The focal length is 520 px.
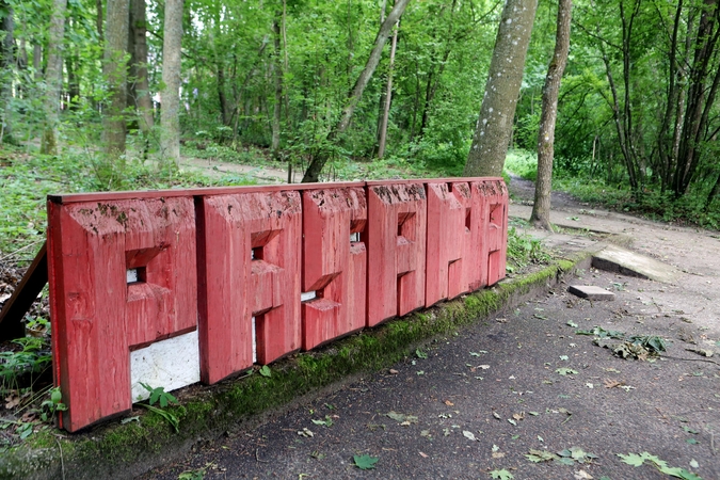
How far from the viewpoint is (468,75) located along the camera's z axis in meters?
19.2

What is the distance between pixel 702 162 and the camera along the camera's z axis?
13.1 metres

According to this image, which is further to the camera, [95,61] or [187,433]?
[95,61]

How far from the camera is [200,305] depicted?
239 centimetres

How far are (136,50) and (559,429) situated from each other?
1276 centimetres

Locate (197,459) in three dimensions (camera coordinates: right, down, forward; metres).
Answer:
(-0.72, 0.97, 2.30)

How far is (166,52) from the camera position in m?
9.95

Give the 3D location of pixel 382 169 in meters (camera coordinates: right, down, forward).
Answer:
(0.50, -1.60, 11.73)

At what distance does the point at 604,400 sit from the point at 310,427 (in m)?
1.87

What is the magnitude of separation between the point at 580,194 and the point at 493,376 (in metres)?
14.3

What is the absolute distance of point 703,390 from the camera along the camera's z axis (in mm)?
3459

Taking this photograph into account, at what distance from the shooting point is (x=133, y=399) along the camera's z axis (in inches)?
87.4

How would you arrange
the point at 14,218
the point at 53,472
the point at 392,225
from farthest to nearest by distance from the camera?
1. the point at 14,218
2. the point at 392,225
3. the point at 53,472

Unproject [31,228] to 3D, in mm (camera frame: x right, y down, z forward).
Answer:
(-2916, -99, 4625)

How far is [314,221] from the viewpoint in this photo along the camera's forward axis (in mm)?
2920

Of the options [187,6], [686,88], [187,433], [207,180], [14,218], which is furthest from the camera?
[187,6]

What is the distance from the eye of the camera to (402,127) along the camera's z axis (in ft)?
75.7

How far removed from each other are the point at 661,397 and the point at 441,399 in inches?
57.2

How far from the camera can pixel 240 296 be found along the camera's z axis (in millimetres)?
2506

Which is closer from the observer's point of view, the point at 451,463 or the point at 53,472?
the point at 53,472

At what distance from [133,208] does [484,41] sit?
19.4 m

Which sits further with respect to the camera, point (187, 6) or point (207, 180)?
point (187, 6)

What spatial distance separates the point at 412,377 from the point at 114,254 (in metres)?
2.09
